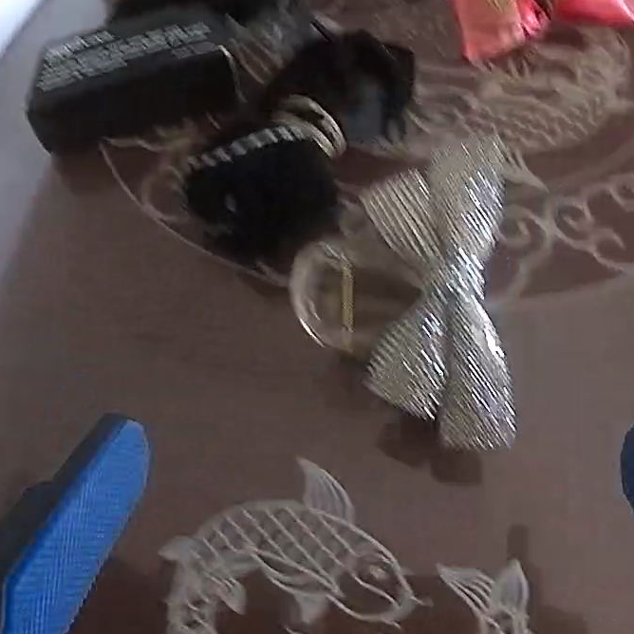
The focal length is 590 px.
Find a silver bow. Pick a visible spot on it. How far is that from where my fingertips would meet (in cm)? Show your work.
Where the fingertips would meet: at (385, 418), depth ≈ 12.9 cm
Silver bow: at (441, 363), depth ≈ 15.3 cm
Forward = object depth - fingertip depth = 15.3 - 12.9 = 2.4 cm
Right of the fingertips ≈ 1.5 cm
Down from the fingertips ≈ -0.8 cm
Straight-line distance = √(forward² + right² + down²) = √(2.4² + 1.5² + (-0.8)²) = 2.9 cm
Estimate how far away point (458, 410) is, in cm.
15.4
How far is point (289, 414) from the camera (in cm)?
18.8
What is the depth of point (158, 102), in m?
0.26
